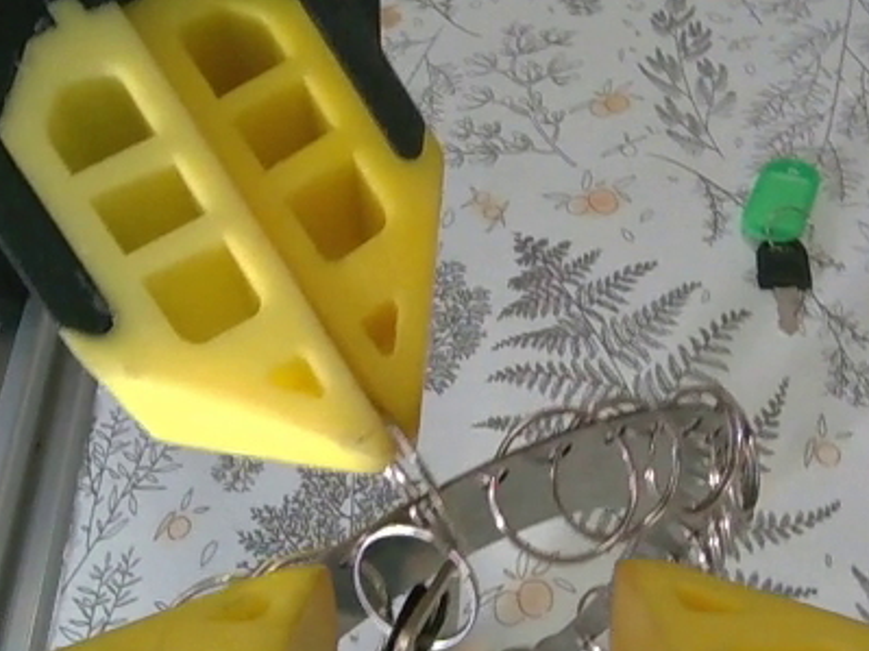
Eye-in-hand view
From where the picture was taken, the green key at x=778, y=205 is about 312 millimeters away.
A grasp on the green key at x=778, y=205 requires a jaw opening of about 22 millimeters.
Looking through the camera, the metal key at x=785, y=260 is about 302 millimeters away.
